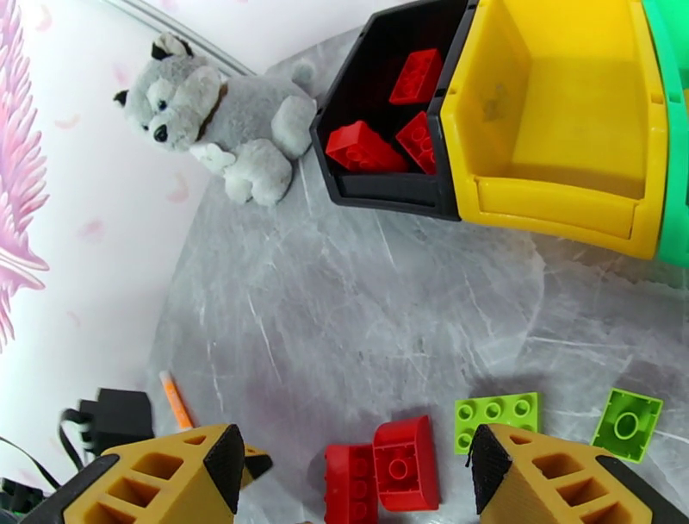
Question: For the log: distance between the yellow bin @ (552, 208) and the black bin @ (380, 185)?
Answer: Approx. 12.3 cm.

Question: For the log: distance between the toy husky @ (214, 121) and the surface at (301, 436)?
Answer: Approx. 31.2 cm.

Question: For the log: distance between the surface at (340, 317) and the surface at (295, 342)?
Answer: Approx. 5.3 cm.

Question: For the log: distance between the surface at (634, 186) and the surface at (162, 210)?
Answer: Approx. 69.1 cm.

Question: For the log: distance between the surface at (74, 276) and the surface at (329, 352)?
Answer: Approx. 53.2 cm.

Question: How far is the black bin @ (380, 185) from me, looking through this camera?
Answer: Approx. 25.1 cm.

